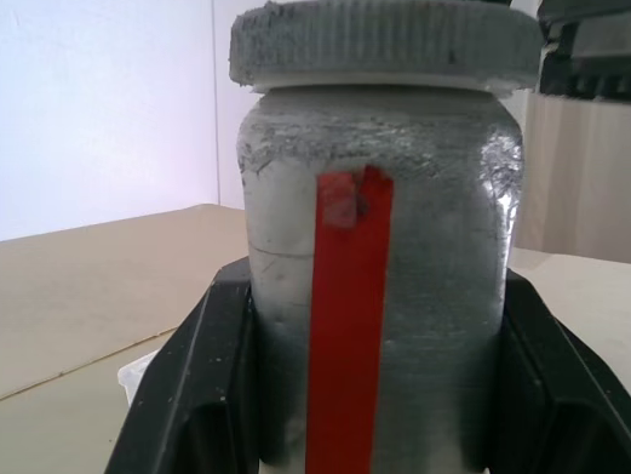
Input: The surface at (629, 320) and the jar @ (379, 298): which is further from the camera?
Output: The surface at (629, 320).
Input: How far into the scene is the lid @ (382, 41), counting from the camera? Give it in cm.
Output: Approximately 5.8 cm.
Input: How far back from the lens is the surface at (483, 21)? Give it in cm.
Output: Approximately 5.9 cm.
Input: How far does the camera sit from the surface at (285, 32)? Give it in cm.
Output: Approximately 6.1 cm.
Input: what is distance of the surface at (360, 420) to the camera
Give it in cm.
Output: Approximately 6.5 cm.
Input: If you stretched a string from the jar @ (379, 298) straight to the lid @ (382, 41), how long would it be? Give it in cm.
Output: Approximately 3.2 cm.
Input: How much distance separates the camera from the surface at (337, 415)? Give it in cm.
Output: Approximately 6.5 cm.
